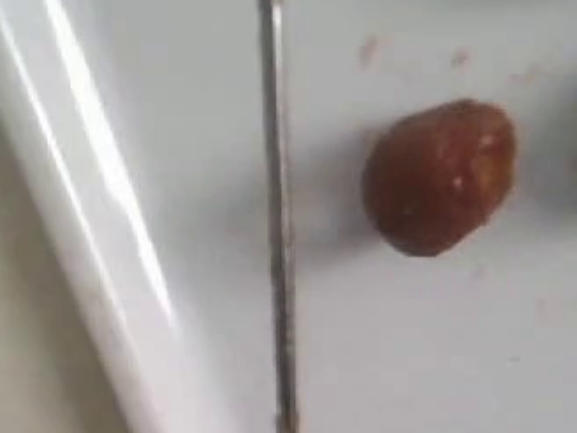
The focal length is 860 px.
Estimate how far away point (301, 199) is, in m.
0.161
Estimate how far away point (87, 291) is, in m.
0.160
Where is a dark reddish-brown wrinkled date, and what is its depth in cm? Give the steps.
Location: (440, 168)
Edge pixels: (373, 221), (510, 122)
Size in pixels = √((510 - 373)² + (221 - 122)²) = 169 px
True size ≈ 2.7 cm
Depth = focal length × true size / size in pixels = 860 × 2.7 / 169 = 13.7 cm
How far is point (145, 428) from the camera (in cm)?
16.9
